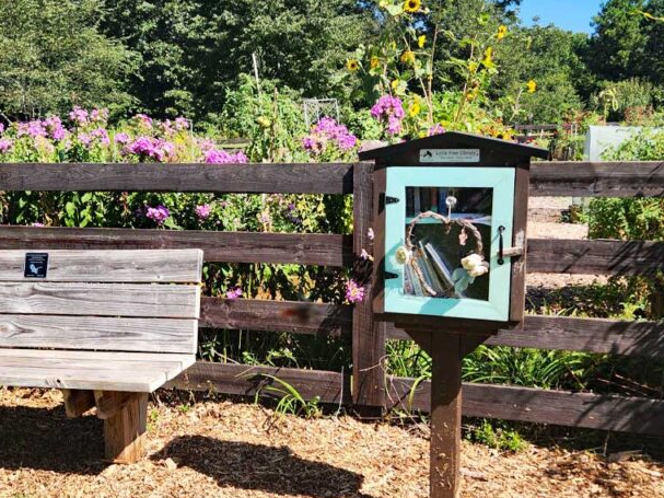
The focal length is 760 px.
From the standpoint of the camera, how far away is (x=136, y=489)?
3.13 m

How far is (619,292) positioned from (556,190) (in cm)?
112

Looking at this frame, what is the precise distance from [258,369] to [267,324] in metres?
0.26

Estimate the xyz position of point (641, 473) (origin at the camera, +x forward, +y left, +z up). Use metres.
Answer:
(3.34, -1.30, -0.95)

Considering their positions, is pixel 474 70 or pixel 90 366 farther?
pixel 474 70

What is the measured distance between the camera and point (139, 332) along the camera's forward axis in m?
3.42

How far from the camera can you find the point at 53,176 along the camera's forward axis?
13.2ft

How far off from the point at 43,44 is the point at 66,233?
24657 mm

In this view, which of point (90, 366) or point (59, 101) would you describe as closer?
point (90, 366)

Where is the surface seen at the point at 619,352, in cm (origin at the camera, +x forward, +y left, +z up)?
(343, -124, -45)

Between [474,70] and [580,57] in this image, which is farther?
[580,57]

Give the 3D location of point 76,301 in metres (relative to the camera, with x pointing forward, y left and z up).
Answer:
(3.54, 1.22, -0.25)

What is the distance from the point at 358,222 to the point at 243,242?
0.60m

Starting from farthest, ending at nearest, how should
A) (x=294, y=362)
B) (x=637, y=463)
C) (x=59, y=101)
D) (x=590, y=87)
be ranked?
(x=590, y=87) > (x=59, y=101) > (x=294, y=362) > (x=637, y=463)

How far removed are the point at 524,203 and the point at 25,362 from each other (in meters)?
2.21

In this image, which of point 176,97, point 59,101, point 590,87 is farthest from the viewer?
point 590,87

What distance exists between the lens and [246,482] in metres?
3.23

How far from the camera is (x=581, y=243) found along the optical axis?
11.4ft

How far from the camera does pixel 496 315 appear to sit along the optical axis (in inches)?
104

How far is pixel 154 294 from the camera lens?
11.2 feet

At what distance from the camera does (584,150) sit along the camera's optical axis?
12.0 meters

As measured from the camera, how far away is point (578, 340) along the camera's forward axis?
347 centimetres

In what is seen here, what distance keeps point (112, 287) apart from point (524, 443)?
2042 millimetres
